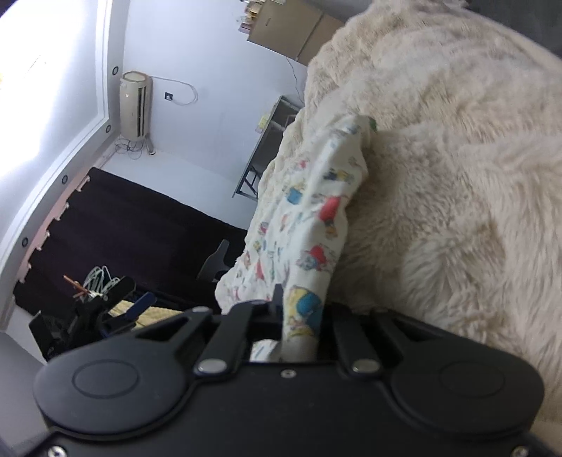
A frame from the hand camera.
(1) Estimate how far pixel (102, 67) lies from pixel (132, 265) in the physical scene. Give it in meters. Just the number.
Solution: 2.04
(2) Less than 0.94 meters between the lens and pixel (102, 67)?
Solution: no
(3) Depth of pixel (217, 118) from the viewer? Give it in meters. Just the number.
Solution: 2.37
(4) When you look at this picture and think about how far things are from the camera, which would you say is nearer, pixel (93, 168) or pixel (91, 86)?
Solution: pixel (91, 86)
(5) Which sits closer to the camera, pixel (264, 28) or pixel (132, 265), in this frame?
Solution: pixel (264, 28)
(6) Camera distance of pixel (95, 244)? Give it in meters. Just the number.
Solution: 1.95
